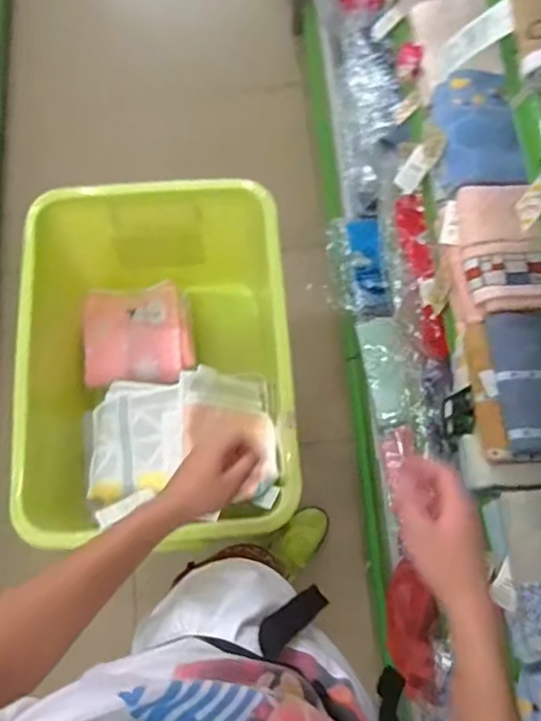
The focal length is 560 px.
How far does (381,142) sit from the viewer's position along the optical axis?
54.14 inches

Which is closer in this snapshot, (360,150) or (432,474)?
(432,474)

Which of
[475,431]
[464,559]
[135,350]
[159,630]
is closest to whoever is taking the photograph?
[464,559]

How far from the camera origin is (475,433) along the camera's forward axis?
0.773 metres

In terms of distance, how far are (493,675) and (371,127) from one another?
1267mm

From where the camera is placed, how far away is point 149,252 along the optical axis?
108.1 cm

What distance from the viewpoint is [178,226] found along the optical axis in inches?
40.26

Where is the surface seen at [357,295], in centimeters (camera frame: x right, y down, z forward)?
(23.6, -17.1, 155.1)

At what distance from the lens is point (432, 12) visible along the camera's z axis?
998 millimetres

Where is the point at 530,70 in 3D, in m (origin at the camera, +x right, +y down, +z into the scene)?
(0.266, -0.296, 0.599)

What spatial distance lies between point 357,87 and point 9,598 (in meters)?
1.413

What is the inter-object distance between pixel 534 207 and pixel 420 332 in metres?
0.520

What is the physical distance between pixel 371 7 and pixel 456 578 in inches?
60.30

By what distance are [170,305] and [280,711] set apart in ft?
2.856

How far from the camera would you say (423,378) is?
1132 mm

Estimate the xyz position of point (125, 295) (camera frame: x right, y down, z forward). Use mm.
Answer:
(-293, -127, 1132)

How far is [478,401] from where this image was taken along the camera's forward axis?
76.9 centimetres

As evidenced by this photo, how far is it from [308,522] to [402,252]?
29.11 inches

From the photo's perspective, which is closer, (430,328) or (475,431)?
(475,431)

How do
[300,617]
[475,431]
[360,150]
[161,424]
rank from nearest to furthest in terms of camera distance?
[300,617], [475,431], [161,424], [360,150]

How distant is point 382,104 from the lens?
139.4 centimetres

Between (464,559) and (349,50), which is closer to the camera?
(464,559)

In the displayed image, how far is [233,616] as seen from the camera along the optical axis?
53.7cm
